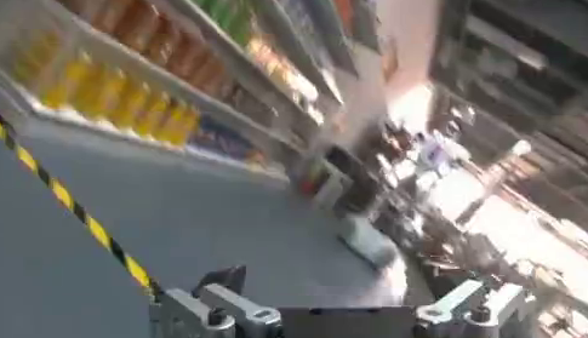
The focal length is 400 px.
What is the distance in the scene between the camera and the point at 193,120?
2.41m

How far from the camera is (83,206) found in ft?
4.28

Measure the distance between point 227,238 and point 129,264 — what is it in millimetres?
759

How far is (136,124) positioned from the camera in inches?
78.16

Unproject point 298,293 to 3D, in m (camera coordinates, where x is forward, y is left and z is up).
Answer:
(1.837, -0.025, -0.574)

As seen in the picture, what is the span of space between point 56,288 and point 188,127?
5.134 feet

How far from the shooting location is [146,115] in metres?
2.00

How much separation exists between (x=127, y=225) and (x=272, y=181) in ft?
8.67

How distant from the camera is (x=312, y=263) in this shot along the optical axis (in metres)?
2.48

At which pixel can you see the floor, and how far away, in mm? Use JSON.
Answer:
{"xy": [72, 262], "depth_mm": 1018}

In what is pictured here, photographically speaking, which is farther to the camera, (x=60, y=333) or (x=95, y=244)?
(x=95, y=244)

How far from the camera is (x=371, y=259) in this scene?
3.73 meters

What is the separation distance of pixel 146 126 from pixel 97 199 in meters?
0.70

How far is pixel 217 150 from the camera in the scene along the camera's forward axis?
291.2cm

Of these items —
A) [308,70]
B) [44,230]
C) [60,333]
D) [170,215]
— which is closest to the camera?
[60,333]

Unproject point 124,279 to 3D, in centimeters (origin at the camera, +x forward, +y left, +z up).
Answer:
(109.3, 45.2, -29.5)

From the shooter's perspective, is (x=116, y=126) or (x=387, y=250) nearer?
(x=116, y=126)

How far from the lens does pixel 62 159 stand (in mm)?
1523
